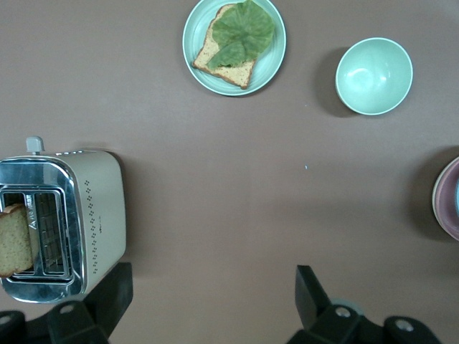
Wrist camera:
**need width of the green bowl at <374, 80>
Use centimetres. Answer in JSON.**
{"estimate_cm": 13.5}

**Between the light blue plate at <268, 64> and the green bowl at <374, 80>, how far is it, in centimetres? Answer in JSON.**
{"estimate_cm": 20.6}

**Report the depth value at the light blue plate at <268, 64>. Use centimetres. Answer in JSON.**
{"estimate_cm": 54.2}

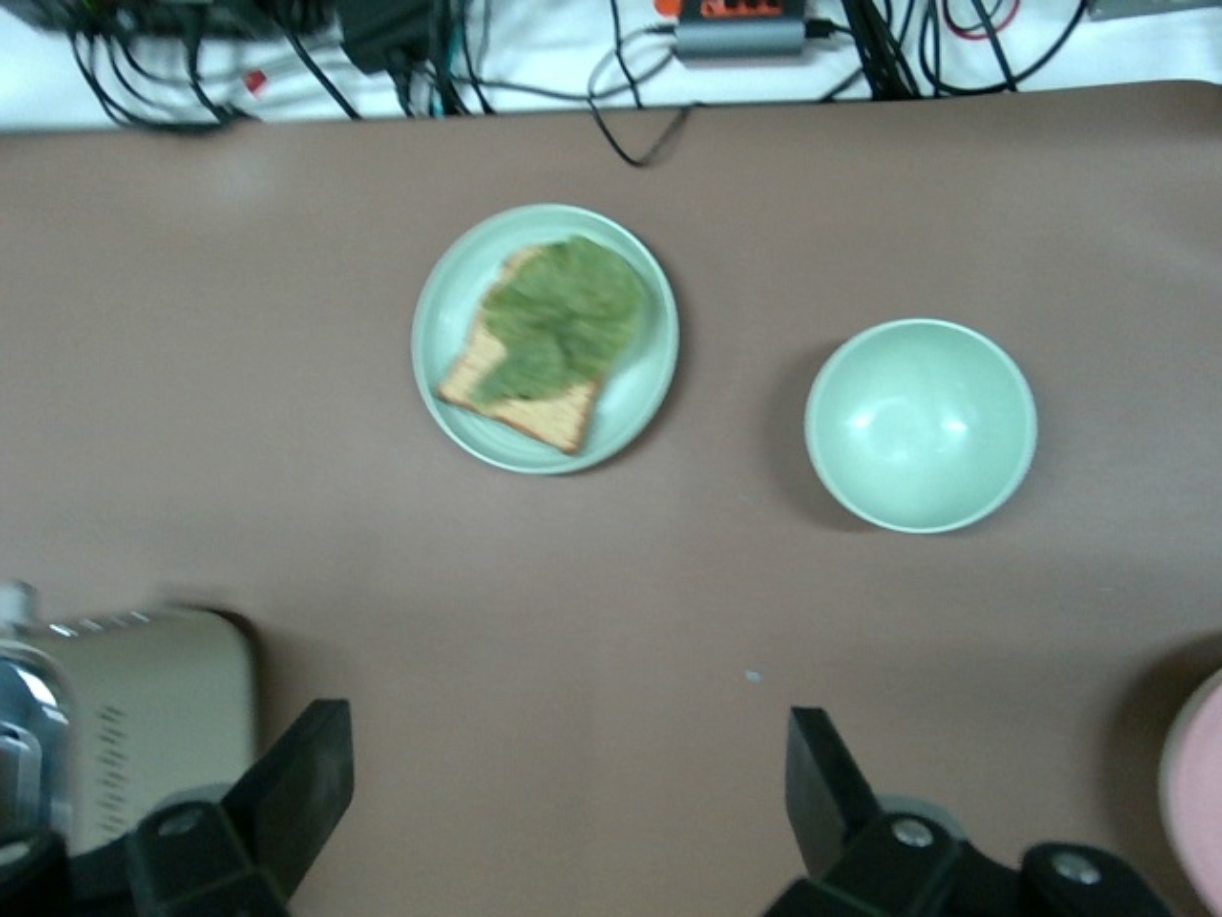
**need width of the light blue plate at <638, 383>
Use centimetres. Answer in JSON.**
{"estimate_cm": 19.9}

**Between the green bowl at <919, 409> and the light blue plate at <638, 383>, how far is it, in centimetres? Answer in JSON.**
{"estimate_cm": 19.4}

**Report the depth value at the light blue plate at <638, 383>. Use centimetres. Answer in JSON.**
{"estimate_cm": 53.7}

